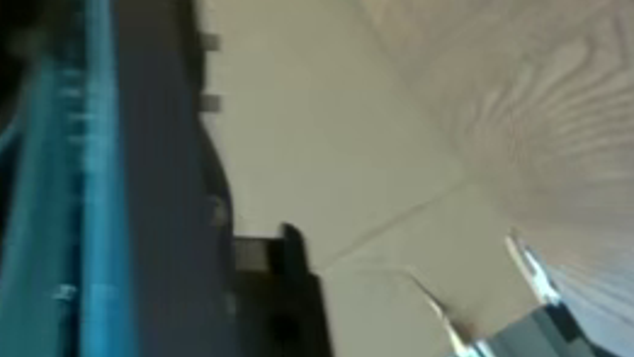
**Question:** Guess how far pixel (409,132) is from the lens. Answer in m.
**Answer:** 0.888 metres

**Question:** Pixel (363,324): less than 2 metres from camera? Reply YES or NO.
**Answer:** YES

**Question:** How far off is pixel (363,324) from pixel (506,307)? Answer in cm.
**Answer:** 15.2 centimetres

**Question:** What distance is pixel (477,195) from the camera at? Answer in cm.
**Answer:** 88.5 centimetres

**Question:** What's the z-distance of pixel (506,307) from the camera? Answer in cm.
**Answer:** 88.9 centimetres

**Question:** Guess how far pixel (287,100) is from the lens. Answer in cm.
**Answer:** 88.7 centimetres

